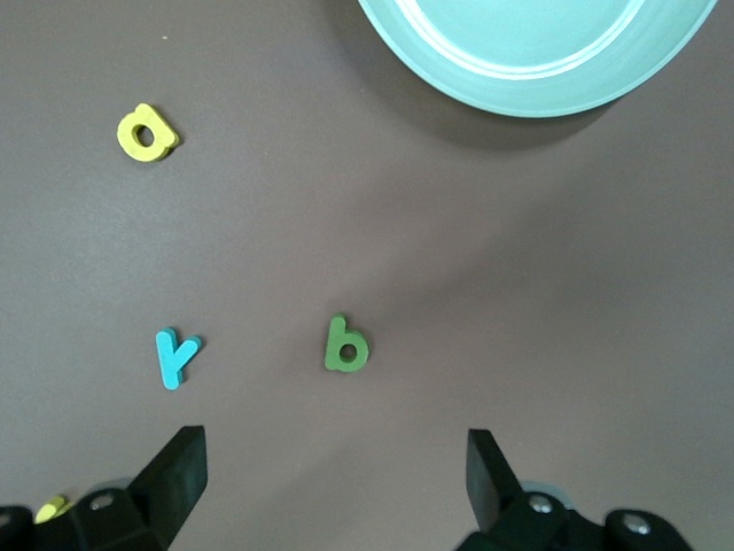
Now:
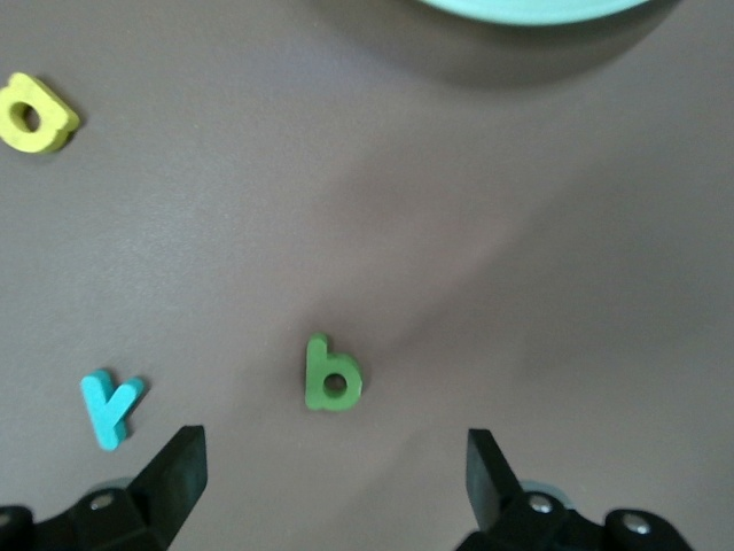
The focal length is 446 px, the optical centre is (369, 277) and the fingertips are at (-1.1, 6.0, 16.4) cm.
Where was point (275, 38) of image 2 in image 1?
[330, 96]
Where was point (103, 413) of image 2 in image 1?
[170, 361]
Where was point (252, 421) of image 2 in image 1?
[281, 376]
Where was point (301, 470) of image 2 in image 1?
[315, 415]
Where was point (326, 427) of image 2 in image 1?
[338, 383]
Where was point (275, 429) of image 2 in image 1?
[299, 383]
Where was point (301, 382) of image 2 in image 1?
[322, 349]
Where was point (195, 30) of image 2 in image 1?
[273, 84]
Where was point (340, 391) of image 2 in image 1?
[352, 357]
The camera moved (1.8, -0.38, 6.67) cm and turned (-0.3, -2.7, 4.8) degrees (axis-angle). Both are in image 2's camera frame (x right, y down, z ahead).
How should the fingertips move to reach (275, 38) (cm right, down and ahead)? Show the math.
Match in image 1: (330, 96)
Lens distortion: small
Without the rotation = (330, 96) rotated by (0.3, 2.7, -4.8) degrees = (336, 97)
Disparity in x = 336 − 275 = 61 px
Pixels from centre = 336 − 369 = -33 px
Depth = (focal length × move right − pixels from centre × move ahead) / disparity = (446 × 1.8 − (-33) × 6.67) / 61 = (802.8 − (-220.11)) / 61 = 1022.91 / 61 = 16.8 cm
Right of the camera = (x − centre x) × depth / focal length = (275 − 369) × 16.8 / 446 = -3.5 cm
Down from the camera = (y − centre y) × depth / focal length = (38 − 277) × 16.8 / 446 = -9.0 cm
From the fingertips = (right, down, depth) − fingertips = (-3.5, -9.0, 16.8) − (-1.1, 6.0, 16.4) = (-2.4, -15.0, 0.4) cm
Between the fingers? no
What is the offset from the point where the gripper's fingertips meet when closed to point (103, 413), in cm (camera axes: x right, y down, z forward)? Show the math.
Match in image 1: (170, 361)
Lens distortion: small
Without the rotation = (170, 361) rotated by (0.3, 2.7, -4.8) degrees = (202, 372)
Disparity in x = 202 − 103 = 99 px
Pixels from centre = 202 − 369 = -167 px
Depth = (focal length × move right − pixels from centre × move ahead) / disparity = (446 × 1.8 − (-167) × 6.67) / 99 = (802.8 − (-1113.89)) / 99 = 1916.69 / 99 = 19.4 cm
Right of the camera ≈ -11.8 cm
Down from the camera ≈ 6.0 cm
From the fingertips = (right, down, depth) − fingertips = (-11.8, 6.0, 19.4) − (-1.1, 6.0, 16.4) = (-10.7, 0.0, 3.0) cm
Between the fingers? no
